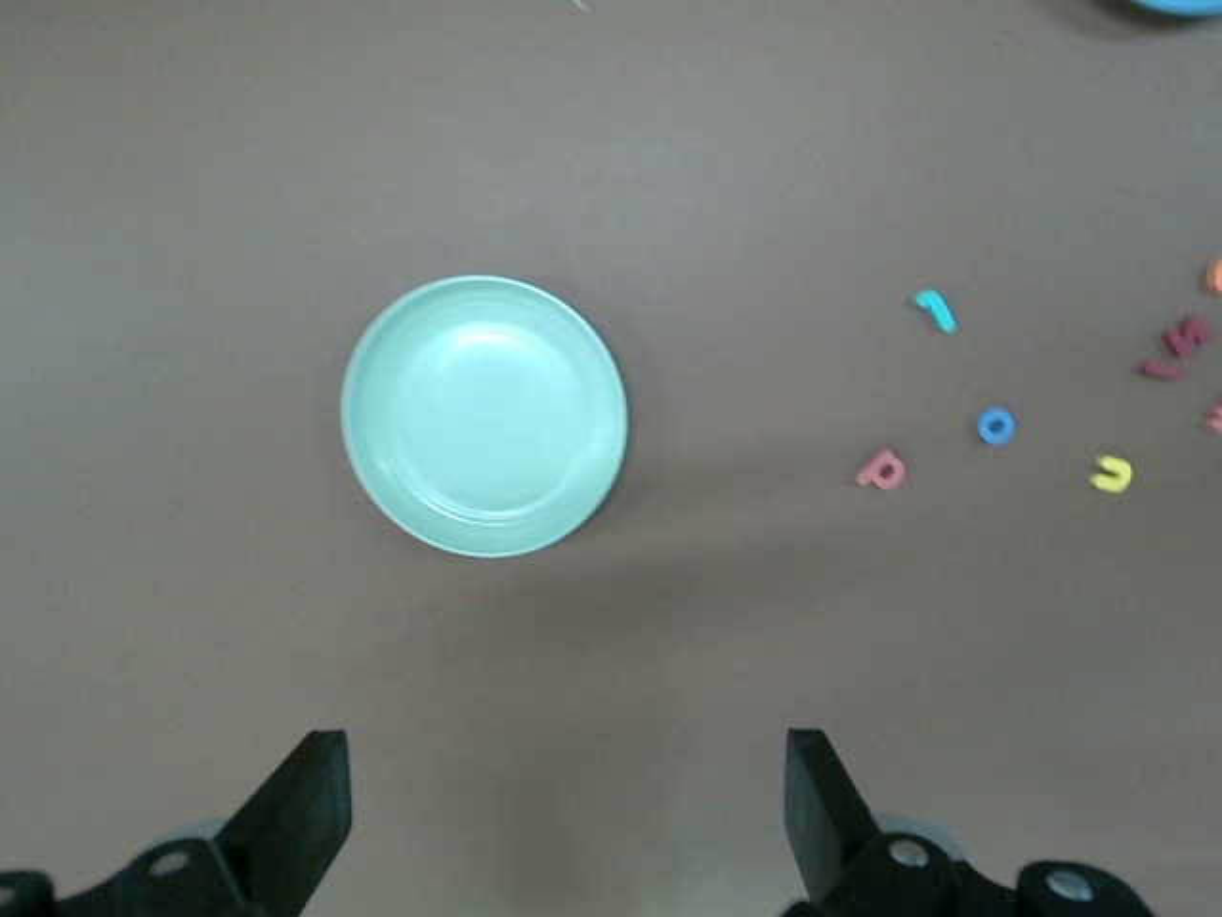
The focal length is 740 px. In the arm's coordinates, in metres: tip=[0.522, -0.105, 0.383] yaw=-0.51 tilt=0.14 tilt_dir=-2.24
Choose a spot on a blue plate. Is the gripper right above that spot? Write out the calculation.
Blue plate: at (485, 405)
Going straight down, the gripper lands at: (613, 440)
Gap right in the image ≈ -0.093 m
Gap up in the image ≈ 0.023 m
Image right, in the arm's axes = (cos(yaw), sin(yaw)) = (cos(-0.51), sin(-0.51)) = (0.873, -0.488)
Image up, in the arm's axes = (-sin(yaw), cos(yaw)) = (0.488, 0.873)
Move = gap right · image right + gap up · image up = -0.093 · (0.873, -0.488) + 0.023 · (0.488, 0.873) = (-0.070, 0.065) m
Target = tip + move = (0.522, -0.105) + (-0.070, 0.065) = (0.452, -0.040) m
Distance to move = √((-0.070)² + 0.065²) = 0.096 m
Lined up (within 0.02 m)? 0.096 ≥ 0.02, so no
